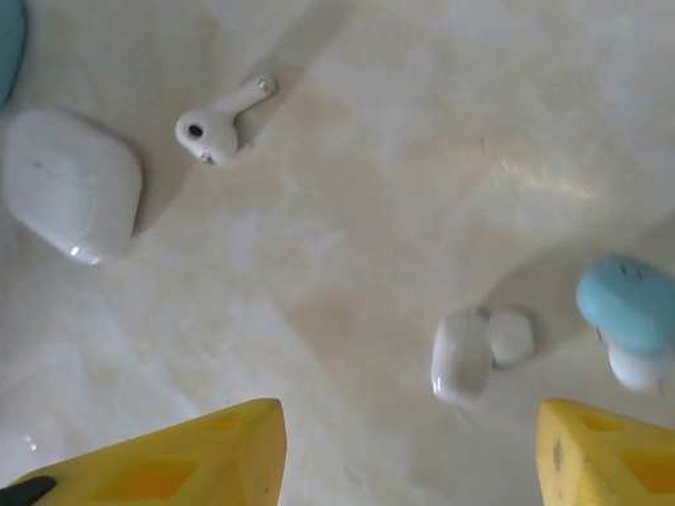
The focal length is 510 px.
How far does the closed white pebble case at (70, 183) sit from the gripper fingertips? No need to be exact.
Looks like 14 cm.
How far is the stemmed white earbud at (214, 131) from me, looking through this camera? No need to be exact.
Around 14 cm.
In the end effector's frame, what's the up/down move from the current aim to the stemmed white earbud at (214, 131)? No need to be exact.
Go 4 cm up.
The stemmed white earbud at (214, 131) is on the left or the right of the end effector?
left
